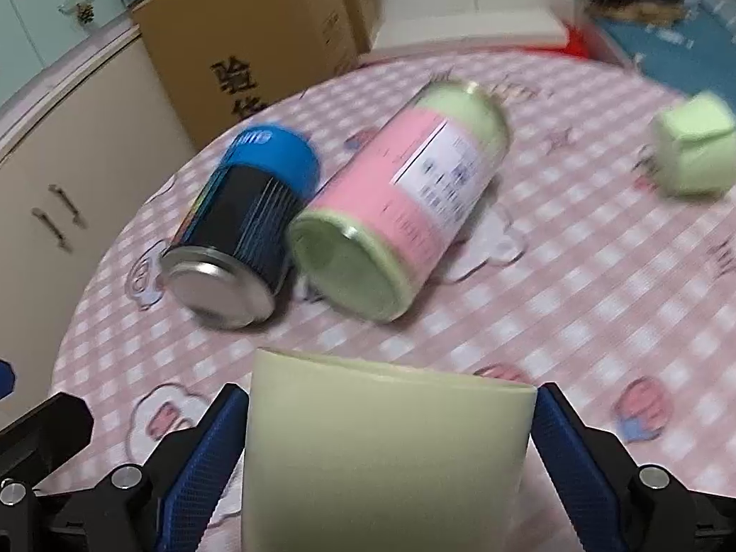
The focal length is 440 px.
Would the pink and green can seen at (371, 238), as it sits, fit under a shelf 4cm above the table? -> no
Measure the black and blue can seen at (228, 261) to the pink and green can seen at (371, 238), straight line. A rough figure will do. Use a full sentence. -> The segment joining the black and blue can seen at (228, 261) and the pink and green can seen at (371, 238) has a length of 7cm.
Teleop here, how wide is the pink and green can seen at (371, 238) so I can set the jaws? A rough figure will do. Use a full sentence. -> The pink and green can seen at (371, 238) has a width of 6cm.
